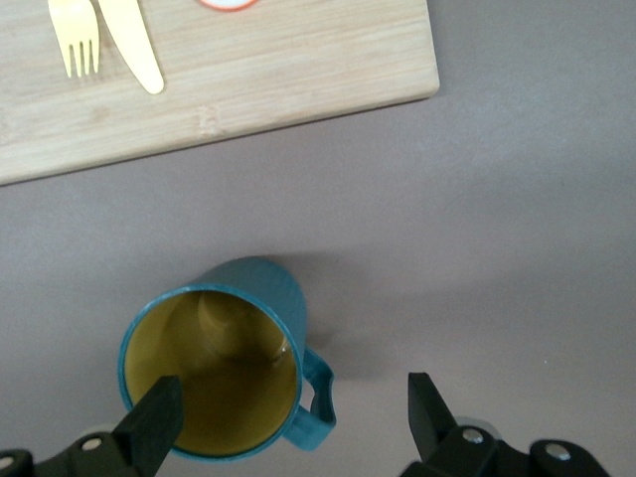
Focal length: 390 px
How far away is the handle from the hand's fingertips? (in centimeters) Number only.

3.2

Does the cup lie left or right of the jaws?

left

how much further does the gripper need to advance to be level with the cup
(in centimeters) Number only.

9.5

